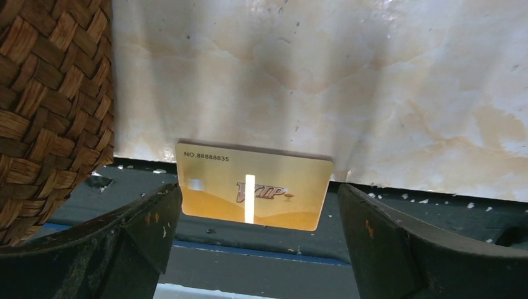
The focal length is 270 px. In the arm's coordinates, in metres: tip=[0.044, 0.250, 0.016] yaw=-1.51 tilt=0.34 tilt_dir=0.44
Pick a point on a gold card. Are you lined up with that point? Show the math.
Gold card: pixel (253, 187)
Spot straight below the gripper: (258, 181)
Offset right in the image ≈ -0.002 m
Offset up in the image ≈ -0.005 m
Image right, in the arm's axes = (cos(yaw), sin(yaw)) = (cos(-1.51), sin(-1.51)) = (0.061, -0.998)
Image up, in the arm's axes = (-sin(yaw), cos(yaw)) = (0.998, 0.061)
Move = offset right × image right + offset up × image up = -0.002 × (0.061, -0.998) + (-0.005) × (0.998, 0.061) = (-0.005, 0.002) m
New position = tip + move = (0.044, 0.250) + (-0.005, 0.002) = (0.039, 0.252) m
Distance to move = √((-0.005)² + 0.002²) = 0.005 m
Lined up (within 0.02 m)? 0.005 < 0.02, so yes
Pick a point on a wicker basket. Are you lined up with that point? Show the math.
Wicker basket: pixel (55, 37)
Spot straight below the gripper: (258, 181)
Offset right in the image ≈ -0.059 m
Offset up in the image ≈ 0.082 m
Image right, in the arm's axes = (cos(yaw), sin(yaw)) = (cos(-1.51), sin(-1.51)) = (0.061, -0.998)
Image up, in the arm's axes = (-sin(yaw), cos(yaw)) = (0.998, 0.061)
Move = offset right × image right + offset up × image up = -0.059 × (0.061, -0.998) + 0.082 × (0.998, 0.061) = (0.078, 0.064) m
New position = tip + move = (0.044, 0.250) + (0.078, 0.064) = (0.122, 0.314) m
Distance to move = √(0.078² + 0.064²) = 0.101 m
Lined up (within 0.02 m)? 0.101 ≥ 0.02, so no
